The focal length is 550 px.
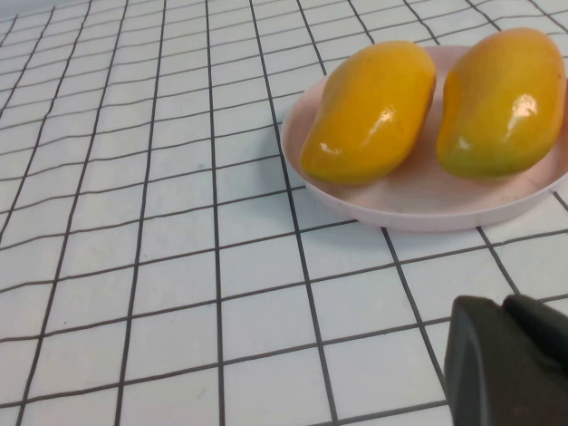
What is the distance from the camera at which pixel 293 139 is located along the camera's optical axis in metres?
0.354

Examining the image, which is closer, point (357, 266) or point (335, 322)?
point (335, 322)

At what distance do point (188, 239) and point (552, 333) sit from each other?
25.6cm

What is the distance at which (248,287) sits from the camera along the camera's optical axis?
29.0 cm

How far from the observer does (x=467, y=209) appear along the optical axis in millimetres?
302

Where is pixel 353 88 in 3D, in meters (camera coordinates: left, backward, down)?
(-0.039, -0.311, -0.070)

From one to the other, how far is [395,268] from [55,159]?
0.276 m

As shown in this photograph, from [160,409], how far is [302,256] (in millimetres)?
106

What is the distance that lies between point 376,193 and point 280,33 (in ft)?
0.820

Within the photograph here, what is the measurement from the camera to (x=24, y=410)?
25.9cm

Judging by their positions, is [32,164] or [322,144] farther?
[32,164]

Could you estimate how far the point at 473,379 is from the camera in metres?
0.078

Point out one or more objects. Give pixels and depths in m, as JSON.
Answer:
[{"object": "fruits", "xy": [381, 105], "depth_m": 0.303}]

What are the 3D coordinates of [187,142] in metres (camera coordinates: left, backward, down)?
(0.072, -0.405, -0.052)

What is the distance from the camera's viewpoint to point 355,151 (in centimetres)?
30.0

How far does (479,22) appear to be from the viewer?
0.459 m

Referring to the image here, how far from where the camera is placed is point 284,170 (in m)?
0.359

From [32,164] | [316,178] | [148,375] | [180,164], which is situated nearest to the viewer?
[148,375]
